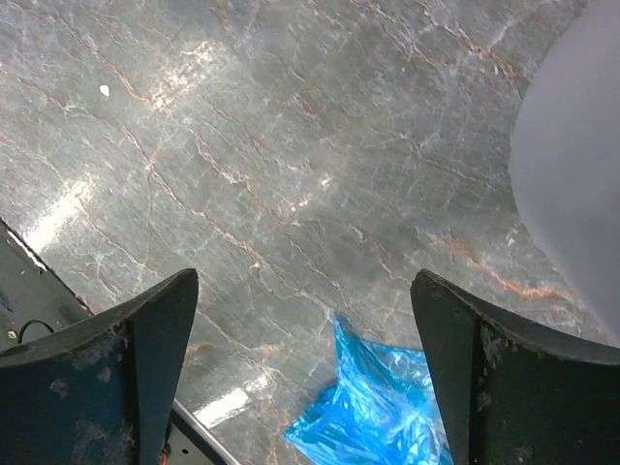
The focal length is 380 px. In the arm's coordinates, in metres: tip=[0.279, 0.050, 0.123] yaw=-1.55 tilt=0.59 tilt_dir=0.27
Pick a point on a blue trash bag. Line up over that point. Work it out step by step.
Blue trash bag: at (378, 417)
Where the gripper would land: (331, 207)
Error right in the image ≈ 0.038 m
Error up in the image ≈ -0.150 m
Image right, in the arm's axes = (cos(yaw), sin(yaw)) = (cos(-1.55), sin(-1.55)) = (0.021, -1.000)
Image up, in the arm's axes = (-sin(yaw), cos(yaw)) = (1.000, 0.021)
Move = error right × image right + error up × image up = 0.038 × (0.021, -1.000) + (-0.150) × (1.000, 0.021) = (-0.149, -0.041) m
Target = tip + move = (0.279, 0.050) + (-0.149, -0.041) = (0.130, 0.009) m
Distance to move = √((-0.149)² + (-0.041)²) = 0.155 m
Lined up already (within 0.02 m)? 0.155 ≥ 0.02, so no
